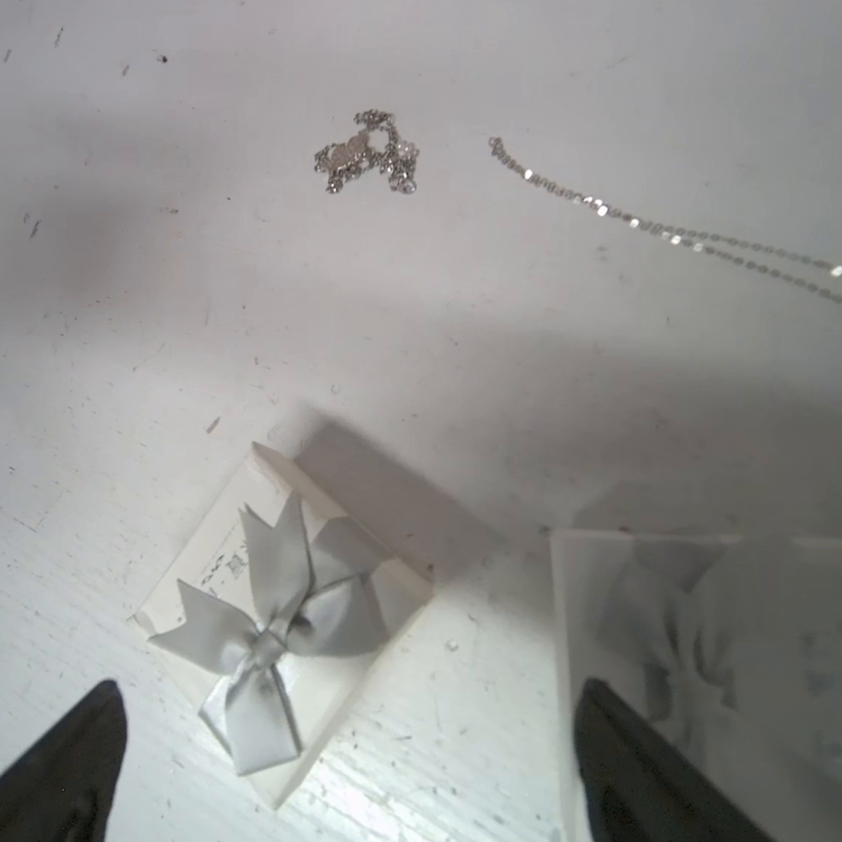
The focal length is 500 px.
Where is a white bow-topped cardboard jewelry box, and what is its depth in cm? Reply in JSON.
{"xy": [321, 681], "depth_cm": 14.9}
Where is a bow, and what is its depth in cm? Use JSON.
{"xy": [317, 609], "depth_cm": 15.0}
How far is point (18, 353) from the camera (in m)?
0.26
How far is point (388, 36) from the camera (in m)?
0.23
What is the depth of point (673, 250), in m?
0.18
